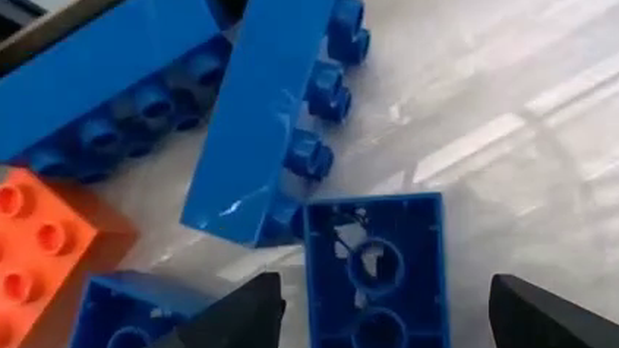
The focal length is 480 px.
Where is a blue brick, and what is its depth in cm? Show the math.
Position in the image: (79, 111)
Edge pixels: (3, 161), (224, 21)
Apparent size = √((224 − 3)² + (161 − 21)²) = 262 px
Physical size ≈ 6.1 cm
Distance = focal length × physical size / apparent size = 480 × 6.1 / 262 = 11.2 cm
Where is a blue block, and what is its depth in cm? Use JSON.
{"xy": [268, 158], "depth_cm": 9.8}
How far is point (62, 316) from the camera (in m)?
0.13
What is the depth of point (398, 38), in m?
0.13
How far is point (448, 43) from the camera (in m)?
0.12
